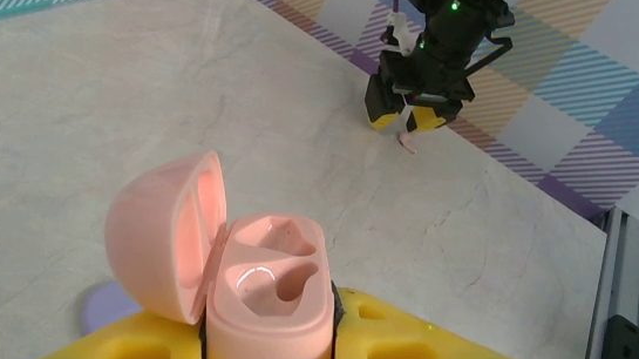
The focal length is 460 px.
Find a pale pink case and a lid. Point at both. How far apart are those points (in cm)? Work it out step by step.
Pale pink case: pixel (258, 278), depth ≈ 7.9 cm
Lid: pixel (168, 219), depth ≈ 6.5 cm
Offset in the image plane ≈ 1.8 cm
Depth offset = 7.9 − 6.5 = 1.4 cm
Straight-line distance = √(offset in the image plane² + depth offset²) = √(1.8² + 1.4²) = 2.3 cm
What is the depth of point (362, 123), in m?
0.601
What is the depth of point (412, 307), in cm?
41.6
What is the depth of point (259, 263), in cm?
8.0
